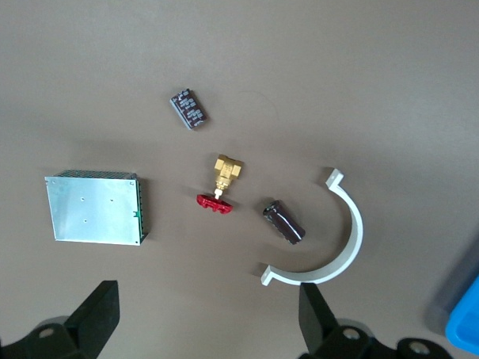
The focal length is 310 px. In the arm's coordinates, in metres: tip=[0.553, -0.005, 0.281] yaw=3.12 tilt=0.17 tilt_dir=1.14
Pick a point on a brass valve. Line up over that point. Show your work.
Brass valve: at (223, 179)
Where the gripper would land: (233, 181)
Offset right in the image ≈ -0.013 m
Offset up in the image ≈ 0.005 m
Image right, in the arm's axes = (cos(yaw), sin(yaw)) = (cos(3.12), sin(3.12)) = (-1.000, 0.022)
Image up, in the arm's axes = (-sin(yaw), cos(yaw)) = (-0.022, -1.000)
Move = offset right * image right + offset up * image up = -0.013 * (-1.000, 0.022) + 0.005 * (-0.022, -1.000) = (0.013, -0.005) m
Target = tip + move = (0.553, -0.005) + (0.013, -0.005) = (0.566, -0.010) m
Distance to move = sqrt(0.013^2 + (-0.005)^2) = 0.014 m
Already lined up (within 0.02 m)? 0.014 < 0.02, so yes
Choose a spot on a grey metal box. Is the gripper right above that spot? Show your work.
Grey metal box: at (95, 207)
Where the gripper would land: (233, 181)
Offset right in the image ≈ -0.192 m
Offset up in the image ≈ -0.032 m
Image right, in the arm's axes = (cos(yaw), sin(yaw)) = (cos(3.12), sin(3.12)) = (-1.000, 0.022)
Image up, in the arm's axes = (-sin(yaw), cos(yaw)) = (-0.022, -1.000)
Move = offset right * image right + offset up * image up = -0.192 * (-1.000, 0.022) + (-0.032) * (-0.022, -1.000) = (0.193, 0.028) m
Target = tip + move = (0.553, -0.005) + (0.193, 0.028) = (0.746, 0.023) m
Distance to move = sqrt(0.193^2 + 0.028^2) = 0.195 m
Lined up (within 0.02 m)? 0.195 >= 0.02, so no
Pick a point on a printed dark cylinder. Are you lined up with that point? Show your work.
Printed dark cylinder: at (188, 108)
Where the gripper would land: (233, 181)
Offset right in the image ≈ -0.056 m
Offset up in the image ≈ 0.098 m
Image right, in the arm's axes = (cos(yaw), sin(yaw)) = (cos(3.12), sin(3.12)) = (-1.000, 0.022)
Image up, in the arm's axes = (-sin(yaw), cos(yaw)) = (-0.022, -1.000)
Move = offset right * image right + offset up * image up = -0.056 * (-1.000, 0.022) + 0.098 * (-0.022, -1.000) = (0.054, -0.099) m
Target = tip + move = (0.553, -0.005) + (0.054, -0.099) = (0.607, -0.104) m
Distance to move = sqrt(0.054^2 + (-0.099)^2) = 0.113 m
Lined up (within 0.02 m)? 0.113 >= 0.02, so no
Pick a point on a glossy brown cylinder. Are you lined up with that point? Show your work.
Glossy brown cylinder: at (283, 221)
Where the gripper would land: (233, 181)
Offset right in the image ≈ 0.067 m
Offset up in the image ≈ -0.056 m
Image right, in the arm's axes = (cos(yaw), sin(yaw)) = (cos(3.12), sin(3.12)) = (-1.000, 0.022)
Image up, in the arm's axes = (-sin(yaw), cos(yaw)) = (-0.022, -1.000)
Move = offset right * image right + offset up * image up = 0.067 * (-1.000, 0.022) + (-0.056) * (-0.022, -1.000) = (-0.066, 0.057) m
Target = tip + move = (0.553, -0.005) + (-0.066, 0.057) = (0.487, 0.052) m
Distance to move = sqrt((-0.066)^2 + 0.057^2) = 0.087 m
Lined up (within 0.02 m)? 0.087 >= 0.02, so no
